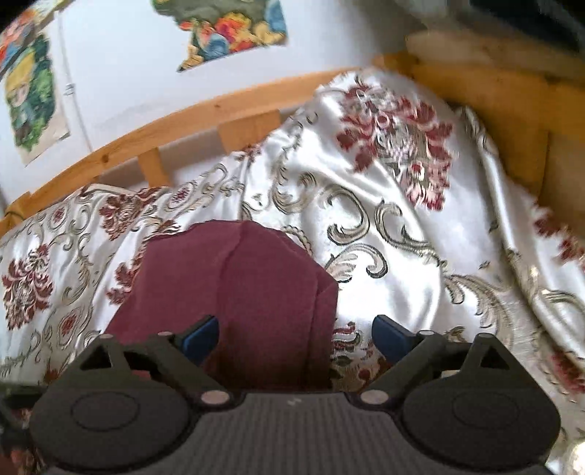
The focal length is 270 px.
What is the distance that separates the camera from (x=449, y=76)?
0.920 ft

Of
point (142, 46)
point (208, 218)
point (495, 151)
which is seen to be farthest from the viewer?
point (142, 46)

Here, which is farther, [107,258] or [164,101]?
[164,101]

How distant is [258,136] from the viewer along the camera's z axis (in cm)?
47.5

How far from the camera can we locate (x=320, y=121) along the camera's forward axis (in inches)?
12.81

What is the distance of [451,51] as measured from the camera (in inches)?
10.49

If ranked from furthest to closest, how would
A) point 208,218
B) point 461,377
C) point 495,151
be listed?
point 208,218
point 495,151
point 461,377

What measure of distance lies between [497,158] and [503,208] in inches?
2.40

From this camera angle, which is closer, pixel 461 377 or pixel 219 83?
pixel 461 377

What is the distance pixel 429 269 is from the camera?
183mm

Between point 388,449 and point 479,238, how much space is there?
0.228m

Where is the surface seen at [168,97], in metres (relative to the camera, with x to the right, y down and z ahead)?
(-0.276, -0.338, 0.470)

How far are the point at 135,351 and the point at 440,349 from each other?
99 millimetres

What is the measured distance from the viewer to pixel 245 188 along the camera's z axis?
36.0 centimetres

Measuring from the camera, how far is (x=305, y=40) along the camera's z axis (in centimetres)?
42.3

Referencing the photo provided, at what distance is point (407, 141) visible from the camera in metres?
0.259

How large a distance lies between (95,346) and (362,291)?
176mm

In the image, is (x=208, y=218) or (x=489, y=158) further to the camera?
(x=208, y=218)

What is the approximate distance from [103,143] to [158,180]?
0.702 feet

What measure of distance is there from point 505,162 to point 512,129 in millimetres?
42

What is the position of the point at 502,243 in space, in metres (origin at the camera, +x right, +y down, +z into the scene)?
(0.181, -0.010, 0.188)

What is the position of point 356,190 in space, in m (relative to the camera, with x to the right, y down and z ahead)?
(0.057, -0.060, 0.250)

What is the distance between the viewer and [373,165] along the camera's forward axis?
24.8 cm
